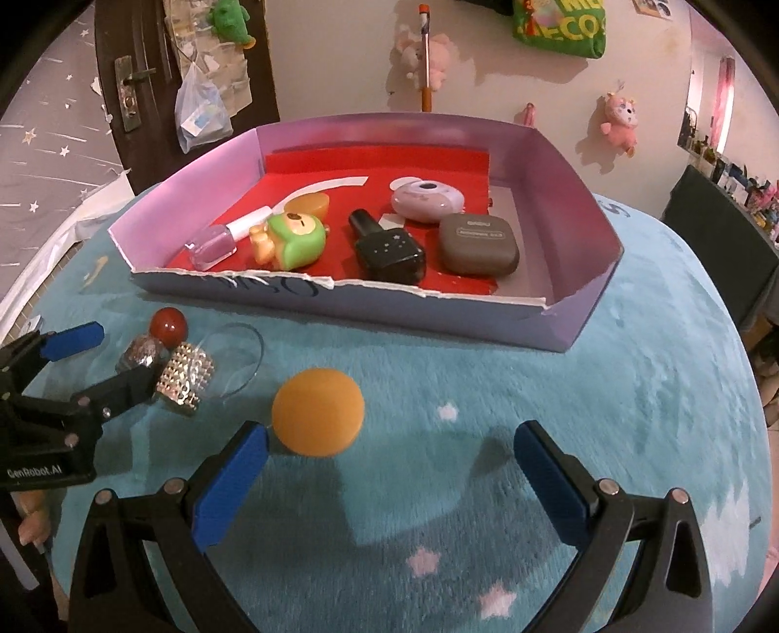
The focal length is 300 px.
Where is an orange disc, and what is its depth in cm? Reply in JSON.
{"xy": [310, 204], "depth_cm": 20.9}
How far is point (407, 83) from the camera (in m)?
0.83
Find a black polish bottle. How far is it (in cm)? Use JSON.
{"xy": [389, 247], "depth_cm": 16.1}
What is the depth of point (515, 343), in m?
0.14
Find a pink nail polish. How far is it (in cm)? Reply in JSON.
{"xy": [215, 243], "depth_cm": 18.3}
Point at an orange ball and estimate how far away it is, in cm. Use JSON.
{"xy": [318, 412], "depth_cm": 10.9}
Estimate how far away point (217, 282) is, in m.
0.14
